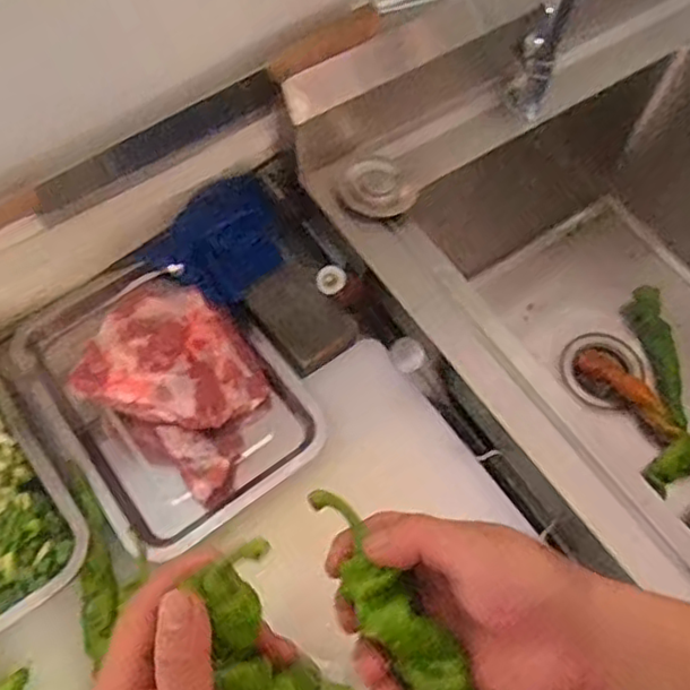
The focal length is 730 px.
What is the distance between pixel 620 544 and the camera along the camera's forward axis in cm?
60.5

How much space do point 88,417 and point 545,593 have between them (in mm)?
501

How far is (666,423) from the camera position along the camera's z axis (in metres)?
0.946

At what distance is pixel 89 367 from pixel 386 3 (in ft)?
1.419

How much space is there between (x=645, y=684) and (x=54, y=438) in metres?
0.538

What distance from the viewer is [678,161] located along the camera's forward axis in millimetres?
1037

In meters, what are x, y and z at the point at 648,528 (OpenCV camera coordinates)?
(0.256, 0.155, 0.614)

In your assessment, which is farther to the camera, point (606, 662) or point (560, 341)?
point (560, 341)

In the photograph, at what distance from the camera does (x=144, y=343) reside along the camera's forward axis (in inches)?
25.41

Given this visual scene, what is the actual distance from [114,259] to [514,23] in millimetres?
520

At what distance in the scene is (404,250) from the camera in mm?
747

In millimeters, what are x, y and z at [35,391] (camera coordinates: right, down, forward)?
(-303, 46, 713)

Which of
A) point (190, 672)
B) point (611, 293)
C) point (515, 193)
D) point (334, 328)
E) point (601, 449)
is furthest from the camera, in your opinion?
point (611, 293)

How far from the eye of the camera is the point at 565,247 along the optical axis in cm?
107.9

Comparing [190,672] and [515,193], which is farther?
[515,193]

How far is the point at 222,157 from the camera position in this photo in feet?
2.540

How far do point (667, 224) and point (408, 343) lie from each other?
0.677 metres

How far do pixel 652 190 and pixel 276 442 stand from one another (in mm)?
750

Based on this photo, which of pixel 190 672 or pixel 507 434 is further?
pixel 507 434

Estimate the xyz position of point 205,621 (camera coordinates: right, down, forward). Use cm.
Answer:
(-6.5, 12.8, 33.7)

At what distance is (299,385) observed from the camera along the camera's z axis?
707 millimetres

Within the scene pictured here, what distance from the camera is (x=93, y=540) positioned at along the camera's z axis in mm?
628

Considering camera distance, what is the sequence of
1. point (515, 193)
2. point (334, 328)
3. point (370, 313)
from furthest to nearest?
point (515, 193) → point (370, 313) → point (334, 328)
